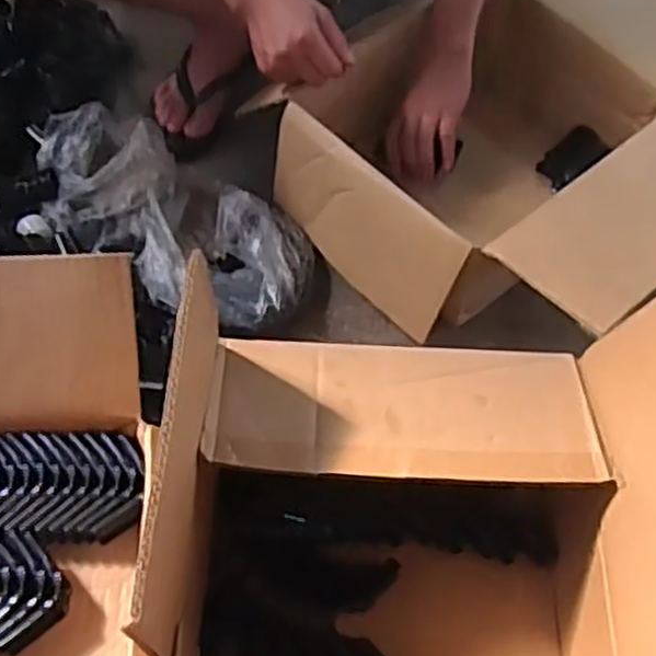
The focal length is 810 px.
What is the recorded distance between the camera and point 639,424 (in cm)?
59.4

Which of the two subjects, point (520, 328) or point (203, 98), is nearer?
point (520, 328)

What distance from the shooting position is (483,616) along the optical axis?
0.70m

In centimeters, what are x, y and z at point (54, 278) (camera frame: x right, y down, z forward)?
(-21.6, -3.9, 63.1)

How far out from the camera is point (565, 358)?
0.68 meters

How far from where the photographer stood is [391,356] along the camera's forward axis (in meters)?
0.69

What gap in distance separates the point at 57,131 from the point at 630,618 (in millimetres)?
780

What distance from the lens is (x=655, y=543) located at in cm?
55.6

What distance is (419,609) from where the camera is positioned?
70.0 cm

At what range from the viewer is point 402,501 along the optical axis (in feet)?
2.41

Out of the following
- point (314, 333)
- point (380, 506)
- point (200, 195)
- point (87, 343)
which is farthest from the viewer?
point (200, 195)

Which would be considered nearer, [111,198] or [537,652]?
[537,652]

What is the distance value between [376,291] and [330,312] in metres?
0.06

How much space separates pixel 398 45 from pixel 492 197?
0.677 ft

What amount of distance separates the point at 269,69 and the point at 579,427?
19.09 inches

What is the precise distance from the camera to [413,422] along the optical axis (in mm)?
637

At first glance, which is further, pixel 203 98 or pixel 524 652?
pixel 203 98

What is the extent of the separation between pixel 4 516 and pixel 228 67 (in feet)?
2.00

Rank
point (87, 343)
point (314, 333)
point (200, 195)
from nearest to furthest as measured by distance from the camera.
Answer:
point (87, 343), point (314, 333), point (200, 195)

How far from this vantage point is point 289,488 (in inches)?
29.35

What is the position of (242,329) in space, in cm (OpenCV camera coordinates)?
(-8.9, 0.1, 83.8)

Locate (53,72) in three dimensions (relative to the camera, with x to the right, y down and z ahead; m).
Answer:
(-0.345, -0.320, 1.011)

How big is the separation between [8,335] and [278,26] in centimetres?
42.1
